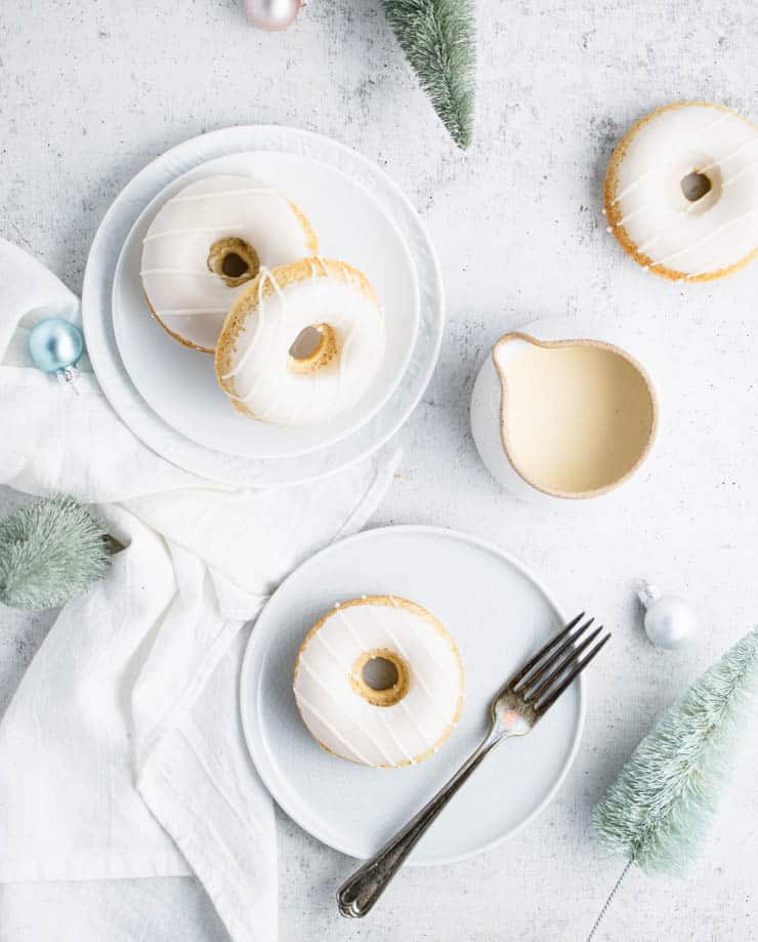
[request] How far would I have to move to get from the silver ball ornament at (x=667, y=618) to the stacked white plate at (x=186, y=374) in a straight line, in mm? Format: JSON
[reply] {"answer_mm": 261}
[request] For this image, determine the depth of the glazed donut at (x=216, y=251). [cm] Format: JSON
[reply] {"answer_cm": 60.4}
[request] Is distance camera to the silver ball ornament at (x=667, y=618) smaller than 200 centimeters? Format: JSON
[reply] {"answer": true}
